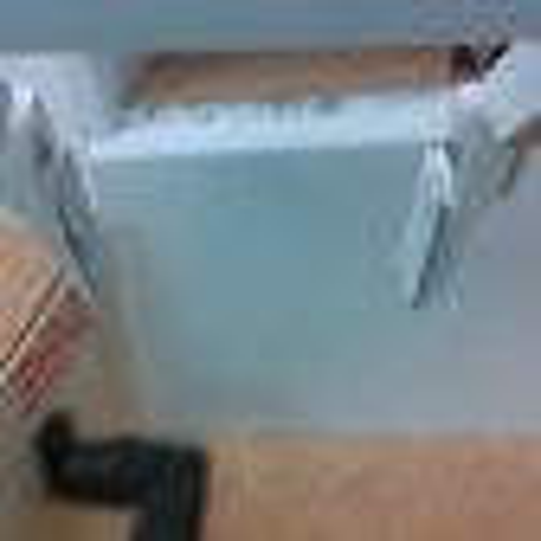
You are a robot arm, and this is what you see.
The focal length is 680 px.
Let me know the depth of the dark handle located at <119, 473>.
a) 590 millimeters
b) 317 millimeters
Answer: b
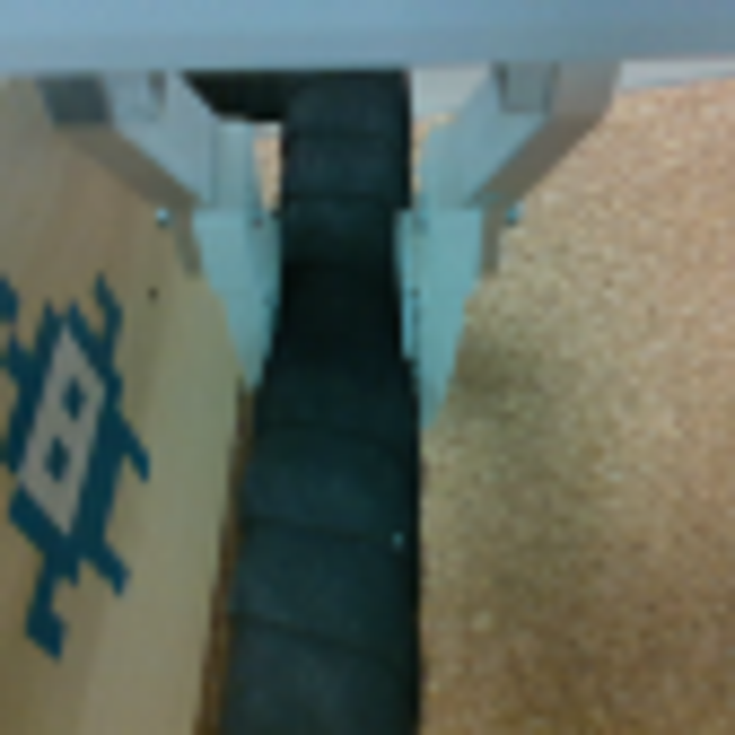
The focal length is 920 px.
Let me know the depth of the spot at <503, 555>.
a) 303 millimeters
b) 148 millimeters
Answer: a
